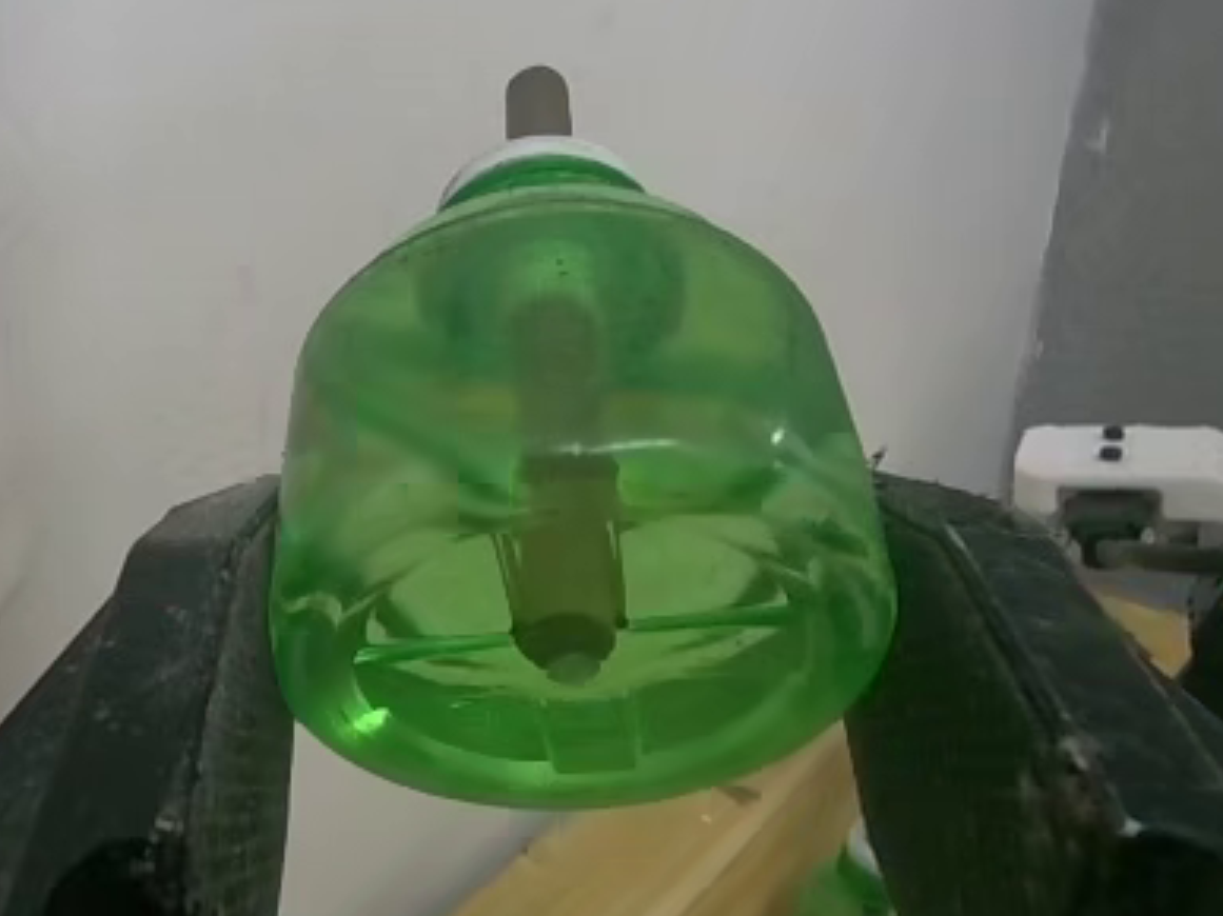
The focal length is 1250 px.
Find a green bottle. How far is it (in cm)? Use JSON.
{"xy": [579, 557], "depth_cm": 7.7}
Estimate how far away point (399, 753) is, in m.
0.09
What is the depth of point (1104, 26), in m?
0.63
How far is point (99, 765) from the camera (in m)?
0.07
